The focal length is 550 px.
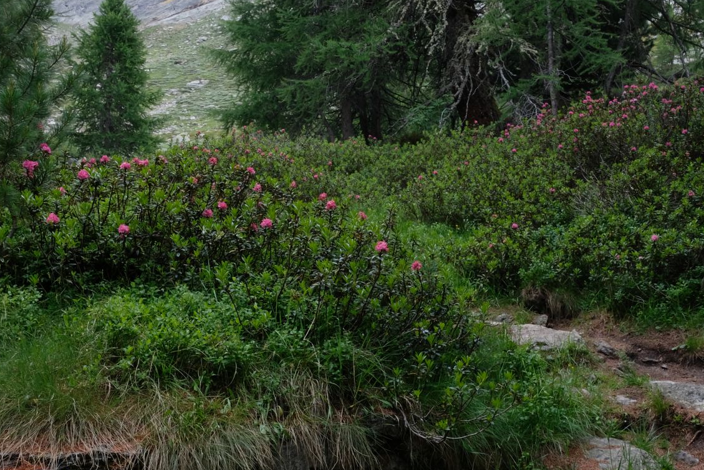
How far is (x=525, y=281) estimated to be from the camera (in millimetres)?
5423

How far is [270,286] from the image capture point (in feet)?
11.5

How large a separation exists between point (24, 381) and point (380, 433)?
1.83 m

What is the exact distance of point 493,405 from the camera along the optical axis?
299 centimetres

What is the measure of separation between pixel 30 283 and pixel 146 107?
13.6 meters

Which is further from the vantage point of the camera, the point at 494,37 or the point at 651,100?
the point at 494,37

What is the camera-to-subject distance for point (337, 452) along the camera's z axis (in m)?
2.90

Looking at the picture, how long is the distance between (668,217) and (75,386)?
17.0ft

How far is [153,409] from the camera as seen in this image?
2783 mm

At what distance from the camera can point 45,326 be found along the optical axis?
328 cm

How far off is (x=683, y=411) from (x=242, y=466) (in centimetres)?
280

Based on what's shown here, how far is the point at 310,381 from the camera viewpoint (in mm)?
3030

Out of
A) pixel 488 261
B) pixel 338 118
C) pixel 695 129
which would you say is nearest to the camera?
pixel 488 261

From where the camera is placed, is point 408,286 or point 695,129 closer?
point 408,286

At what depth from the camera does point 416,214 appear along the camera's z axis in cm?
749

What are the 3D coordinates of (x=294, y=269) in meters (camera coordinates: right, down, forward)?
(-0.37, 0.22, 3.66)

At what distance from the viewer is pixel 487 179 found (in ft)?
23.7

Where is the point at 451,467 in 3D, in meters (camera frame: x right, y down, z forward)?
(0.58, 1.35, 3.19)

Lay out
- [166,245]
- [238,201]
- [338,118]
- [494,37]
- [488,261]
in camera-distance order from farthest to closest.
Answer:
[338,118]
[494,37]
[488,261]
[238,201]
[166,245]

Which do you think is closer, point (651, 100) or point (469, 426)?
point (469, 426)

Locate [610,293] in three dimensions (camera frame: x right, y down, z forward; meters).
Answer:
(2.44, 0.55, 5.10)

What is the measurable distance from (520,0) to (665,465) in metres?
8.64

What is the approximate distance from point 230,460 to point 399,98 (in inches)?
513
